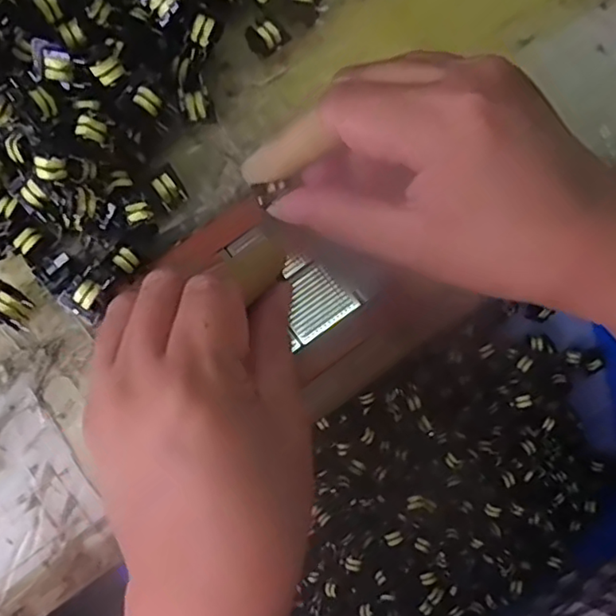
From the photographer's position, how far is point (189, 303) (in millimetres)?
177

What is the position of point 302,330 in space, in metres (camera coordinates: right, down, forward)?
(-0.002, 0.009, 0.234)

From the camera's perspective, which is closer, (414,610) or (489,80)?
(489,80)

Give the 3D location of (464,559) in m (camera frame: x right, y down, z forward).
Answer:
(0.096, 0.155, 0.358)

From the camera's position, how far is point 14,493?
21.3 cm

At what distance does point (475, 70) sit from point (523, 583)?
1.037 feet

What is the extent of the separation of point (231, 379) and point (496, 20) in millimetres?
212

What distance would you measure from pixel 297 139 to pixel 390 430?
19.3cm

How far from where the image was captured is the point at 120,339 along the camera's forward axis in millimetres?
177

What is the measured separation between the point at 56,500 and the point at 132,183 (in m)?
0.123

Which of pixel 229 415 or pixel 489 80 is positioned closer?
pixel 229 415

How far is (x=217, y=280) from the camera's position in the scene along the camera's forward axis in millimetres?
183

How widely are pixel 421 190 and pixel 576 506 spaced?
314mm

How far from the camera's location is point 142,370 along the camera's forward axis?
16.5cm

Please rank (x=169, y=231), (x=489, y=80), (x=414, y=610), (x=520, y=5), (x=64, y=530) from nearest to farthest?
(x=489, y=80)
(x=64, y=530)
(x=169, y=231)
(x=520, y=5)
(x=414, y=610)

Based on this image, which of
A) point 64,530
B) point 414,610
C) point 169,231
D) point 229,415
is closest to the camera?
point 229,415

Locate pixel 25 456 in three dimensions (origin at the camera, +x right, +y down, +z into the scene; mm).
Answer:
(-105, 55, 216)

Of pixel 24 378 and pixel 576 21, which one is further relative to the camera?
pixel 576 21

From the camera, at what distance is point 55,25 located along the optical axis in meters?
0.226

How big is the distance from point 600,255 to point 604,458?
0.293 meters

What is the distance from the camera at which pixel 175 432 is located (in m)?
0.155

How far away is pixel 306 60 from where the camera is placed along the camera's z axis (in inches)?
10.44

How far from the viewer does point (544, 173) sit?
0.187m
